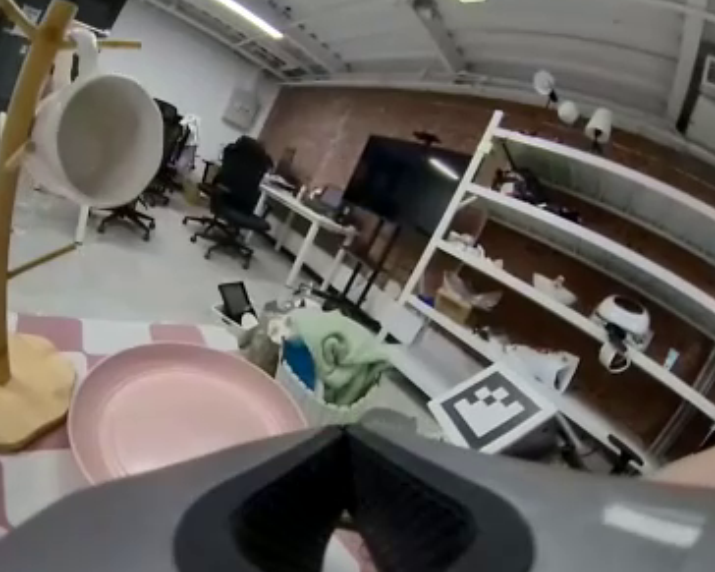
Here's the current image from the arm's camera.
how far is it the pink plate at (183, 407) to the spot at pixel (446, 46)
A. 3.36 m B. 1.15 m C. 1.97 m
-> A
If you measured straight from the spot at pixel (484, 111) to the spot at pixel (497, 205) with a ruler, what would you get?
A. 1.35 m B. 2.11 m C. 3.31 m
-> A
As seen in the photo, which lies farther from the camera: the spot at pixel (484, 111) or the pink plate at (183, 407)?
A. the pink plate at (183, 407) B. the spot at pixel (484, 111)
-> B
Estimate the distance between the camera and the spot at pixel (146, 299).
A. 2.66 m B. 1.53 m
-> B
